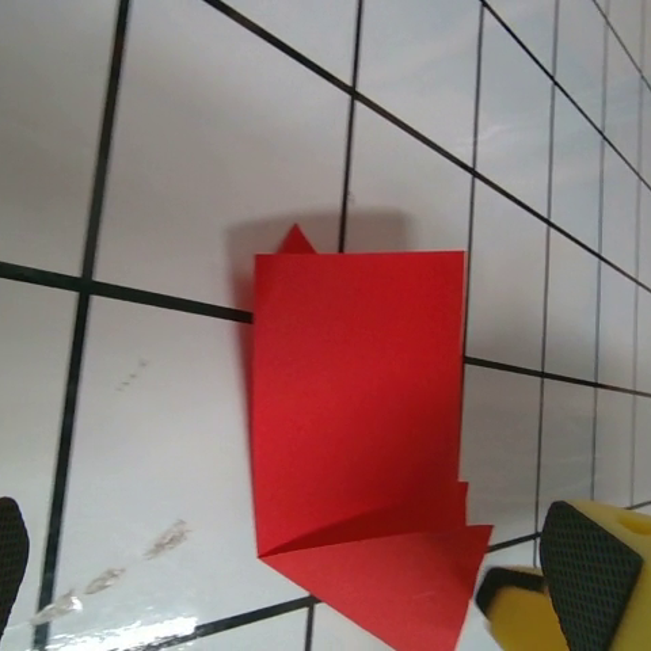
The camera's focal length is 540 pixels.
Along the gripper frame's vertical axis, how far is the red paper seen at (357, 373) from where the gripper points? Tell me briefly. You'd move 1.1 inches down.
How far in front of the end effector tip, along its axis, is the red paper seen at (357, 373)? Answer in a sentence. The forward distance from the fingertips along the gripper's pointing direction to the red paper seen at (357, 373) is 3.8 inches.
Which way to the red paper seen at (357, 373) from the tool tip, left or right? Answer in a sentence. The red paper seen at (357, 373) is positioned to the gripper's right.
